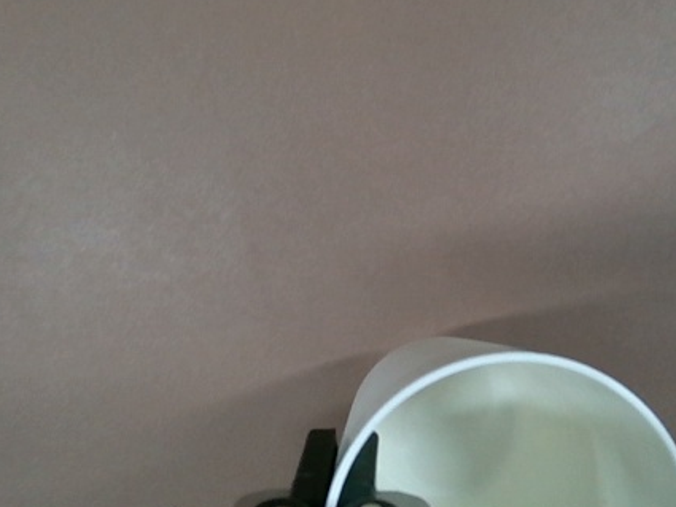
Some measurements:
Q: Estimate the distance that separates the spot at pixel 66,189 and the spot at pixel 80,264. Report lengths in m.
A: Approximately 0.029 meters
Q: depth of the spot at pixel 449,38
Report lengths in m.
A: Approximately 0.232 meters
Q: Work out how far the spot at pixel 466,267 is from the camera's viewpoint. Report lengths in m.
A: Approximately 0.233 meters
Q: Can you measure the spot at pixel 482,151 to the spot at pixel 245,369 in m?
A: Approximately 0.123 meters
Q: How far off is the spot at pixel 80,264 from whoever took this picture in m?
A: Approximately 0.241 meters
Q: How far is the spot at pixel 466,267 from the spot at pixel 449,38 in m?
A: Approximately 0.088 meters
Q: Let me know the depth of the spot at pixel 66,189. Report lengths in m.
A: Approximately 0.241 meters
